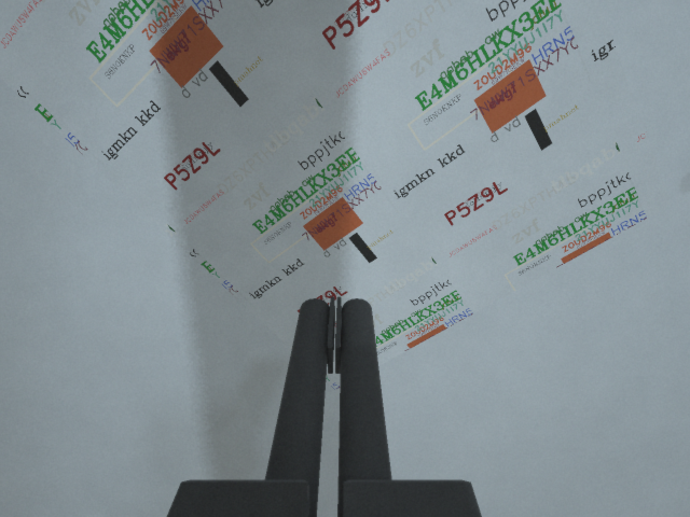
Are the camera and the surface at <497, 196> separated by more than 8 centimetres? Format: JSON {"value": true}
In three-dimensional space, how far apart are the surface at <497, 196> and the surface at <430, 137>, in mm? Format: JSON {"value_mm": 45}
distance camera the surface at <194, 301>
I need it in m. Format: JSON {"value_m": 0.203}
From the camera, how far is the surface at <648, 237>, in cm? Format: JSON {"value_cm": 18.4}
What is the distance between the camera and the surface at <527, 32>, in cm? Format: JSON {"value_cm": 14.3}
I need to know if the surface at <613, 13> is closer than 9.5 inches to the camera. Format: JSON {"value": true}
